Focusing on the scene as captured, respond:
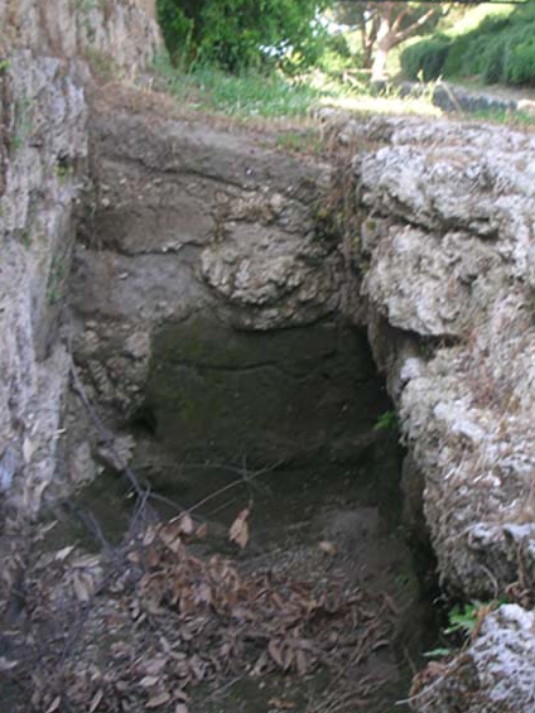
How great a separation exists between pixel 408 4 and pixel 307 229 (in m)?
25.6

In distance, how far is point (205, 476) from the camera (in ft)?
21.2

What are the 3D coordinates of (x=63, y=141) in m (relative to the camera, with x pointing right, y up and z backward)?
(-1.01, 1.07, -5.83)

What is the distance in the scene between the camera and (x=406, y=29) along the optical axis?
32.6 meters

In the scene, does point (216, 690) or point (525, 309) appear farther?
point (216, 690)

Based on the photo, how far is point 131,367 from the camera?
6303 mm

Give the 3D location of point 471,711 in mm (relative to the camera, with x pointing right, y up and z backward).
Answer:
(453, -788, -2555)

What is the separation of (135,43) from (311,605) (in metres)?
4.70

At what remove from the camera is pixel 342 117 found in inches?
279

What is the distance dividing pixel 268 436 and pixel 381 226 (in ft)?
5.73

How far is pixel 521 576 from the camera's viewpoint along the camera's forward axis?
9.71ft

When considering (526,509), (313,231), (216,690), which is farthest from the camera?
(313,231)

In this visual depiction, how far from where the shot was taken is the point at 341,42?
21.8 meters

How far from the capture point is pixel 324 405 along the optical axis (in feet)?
21.5

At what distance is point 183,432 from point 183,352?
1.46 ft

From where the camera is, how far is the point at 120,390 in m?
6.32

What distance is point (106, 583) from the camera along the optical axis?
5757mm

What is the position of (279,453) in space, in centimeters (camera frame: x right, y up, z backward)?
(7, -55, -652)

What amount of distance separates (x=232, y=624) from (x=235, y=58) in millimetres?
6892

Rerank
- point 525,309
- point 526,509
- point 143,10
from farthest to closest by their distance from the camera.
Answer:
point 143,10
point 525,309
point 526,509

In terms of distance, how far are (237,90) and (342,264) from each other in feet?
8.83

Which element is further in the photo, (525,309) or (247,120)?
(247,120)

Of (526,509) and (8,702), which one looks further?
(8,702)
